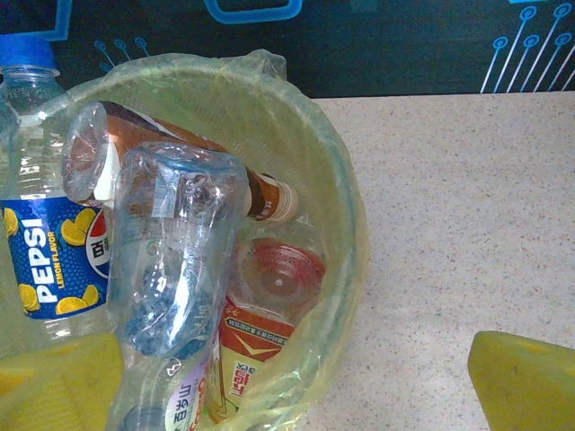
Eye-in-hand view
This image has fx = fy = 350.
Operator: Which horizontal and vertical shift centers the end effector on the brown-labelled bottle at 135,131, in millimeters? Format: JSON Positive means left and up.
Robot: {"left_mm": 77, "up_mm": 35}
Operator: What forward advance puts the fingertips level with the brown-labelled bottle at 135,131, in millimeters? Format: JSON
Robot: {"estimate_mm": 104}
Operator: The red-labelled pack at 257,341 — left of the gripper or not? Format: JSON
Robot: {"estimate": true}
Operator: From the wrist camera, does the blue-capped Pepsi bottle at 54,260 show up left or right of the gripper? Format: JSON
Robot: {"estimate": "left"}
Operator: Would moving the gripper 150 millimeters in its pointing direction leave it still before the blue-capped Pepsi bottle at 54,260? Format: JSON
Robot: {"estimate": false}
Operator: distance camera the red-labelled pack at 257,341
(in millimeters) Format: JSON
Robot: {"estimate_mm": 191}
